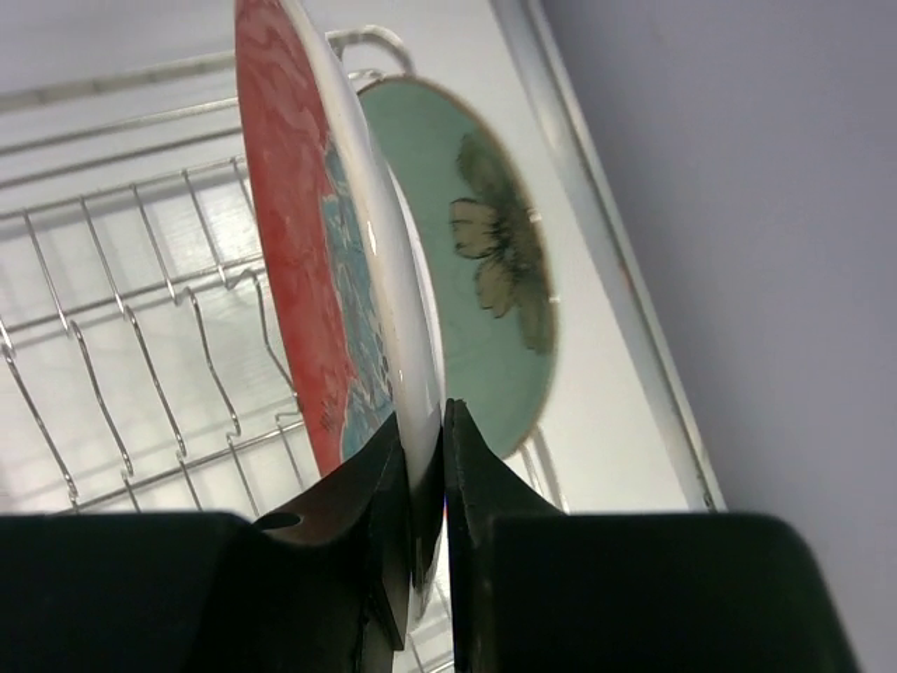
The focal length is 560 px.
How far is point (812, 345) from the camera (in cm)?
35.5
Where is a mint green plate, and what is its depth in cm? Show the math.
Pixel: (468, 202)
Endpoints: (426, 80), (529, 434)
Span in pixels = sqrt((529 - 426)^2 + (434 - 80)^2) = 369 px
Actual span ≈ 15.7 cm
Distance = focal length * actual span / span in pixels = 560 * 15.7 / 369 = 23.8 cm
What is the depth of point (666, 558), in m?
0.03
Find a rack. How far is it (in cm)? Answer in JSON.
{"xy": [147, 393], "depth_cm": 34.8}
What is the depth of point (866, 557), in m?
0.38
